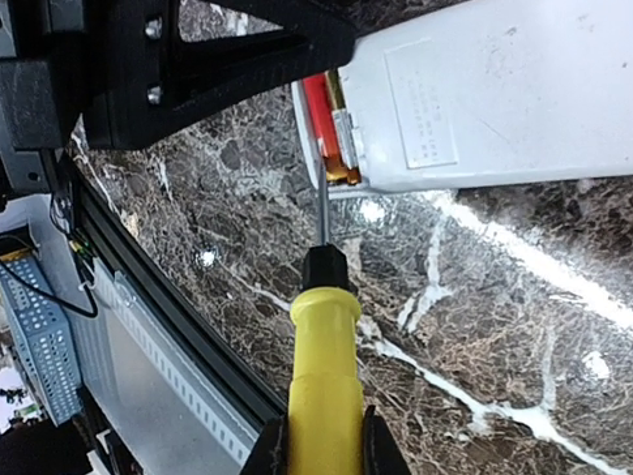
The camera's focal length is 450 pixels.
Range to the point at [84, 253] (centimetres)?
45.9
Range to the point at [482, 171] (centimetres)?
11.9
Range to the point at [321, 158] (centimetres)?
16.7
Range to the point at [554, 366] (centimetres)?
14.0
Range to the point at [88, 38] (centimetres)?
9.6
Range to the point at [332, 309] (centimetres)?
11.1
